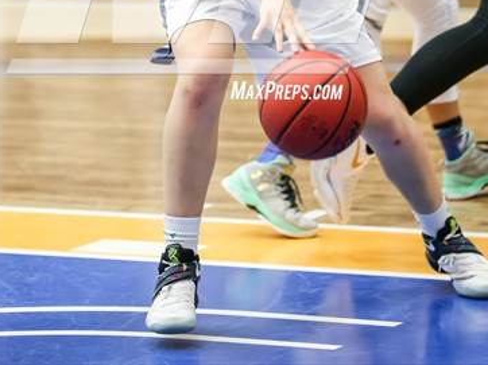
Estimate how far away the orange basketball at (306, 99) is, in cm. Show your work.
Opposite edges: (312, 51), (312, 160)
Physical size ≈ 23.9 cm
Size in pixels = 160 - 51 = 109 px
Focal length ≈ 3020 px
Depth = focal length × physical size / size in pixels = 3020 × 23.9 / 109 = 662.2 cm
